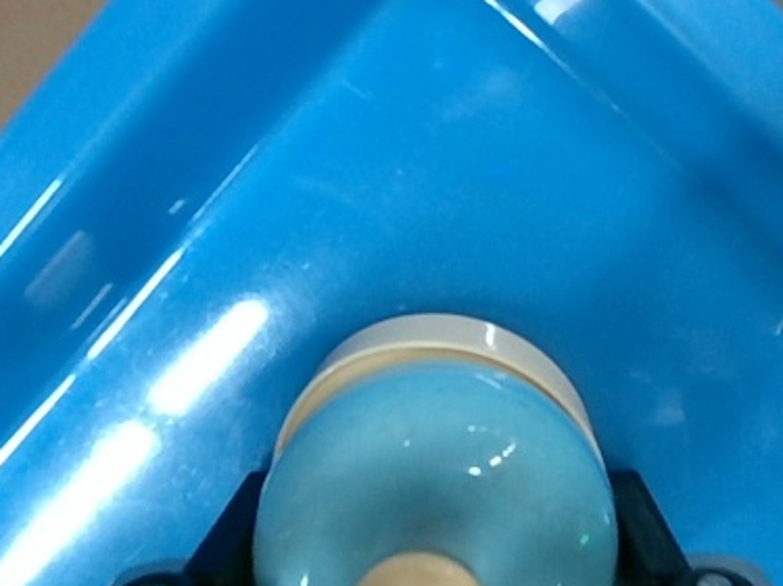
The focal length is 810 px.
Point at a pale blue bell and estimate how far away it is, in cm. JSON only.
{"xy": [433, 534], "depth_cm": 11.1}
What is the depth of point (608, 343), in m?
0.148
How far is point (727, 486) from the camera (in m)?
0.150
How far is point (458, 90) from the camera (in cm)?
14.4
